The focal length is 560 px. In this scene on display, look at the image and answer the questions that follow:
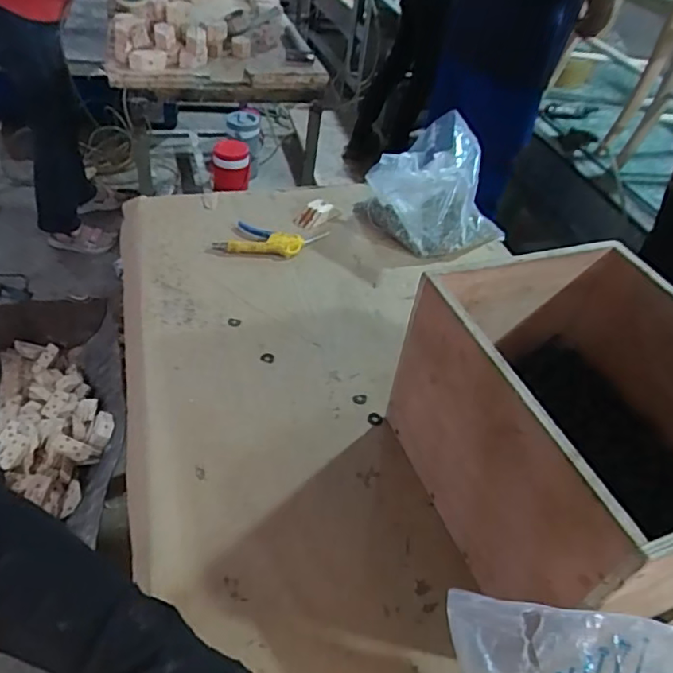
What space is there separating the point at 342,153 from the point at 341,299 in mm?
1979

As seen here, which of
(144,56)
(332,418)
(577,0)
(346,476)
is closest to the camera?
(346,476)

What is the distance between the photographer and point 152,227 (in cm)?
99.0

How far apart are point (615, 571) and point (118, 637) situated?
32.6cm

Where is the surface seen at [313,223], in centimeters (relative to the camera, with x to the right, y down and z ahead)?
(-4.2, -20.6, 102.8)

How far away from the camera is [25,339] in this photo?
1.76 m

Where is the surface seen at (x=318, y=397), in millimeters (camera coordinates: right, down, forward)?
(-24, 81, 746)

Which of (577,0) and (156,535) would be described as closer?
(156,535)

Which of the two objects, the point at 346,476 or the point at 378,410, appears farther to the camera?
the point at 378,410

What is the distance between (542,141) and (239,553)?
5.047 ft

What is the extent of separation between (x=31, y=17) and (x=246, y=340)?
1.62 m

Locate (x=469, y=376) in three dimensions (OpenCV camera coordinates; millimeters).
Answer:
(125, 38, 525)

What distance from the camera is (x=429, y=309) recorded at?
56.1cm

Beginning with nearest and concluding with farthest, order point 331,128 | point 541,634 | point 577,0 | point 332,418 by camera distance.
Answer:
point 541,634 < point 332,418 < point 577,0 < point 331,128

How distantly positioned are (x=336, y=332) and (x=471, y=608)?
0.47 m

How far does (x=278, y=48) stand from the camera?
1.77m

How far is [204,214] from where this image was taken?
41.20 inches

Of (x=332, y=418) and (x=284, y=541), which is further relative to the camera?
(x=332, y=418)

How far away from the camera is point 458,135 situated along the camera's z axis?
96.5 centimetres

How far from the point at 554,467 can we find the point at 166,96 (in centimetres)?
155.8

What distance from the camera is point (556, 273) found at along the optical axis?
632 mm

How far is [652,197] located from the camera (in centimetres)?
155.5

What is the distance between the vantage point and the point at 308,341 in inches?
32.29
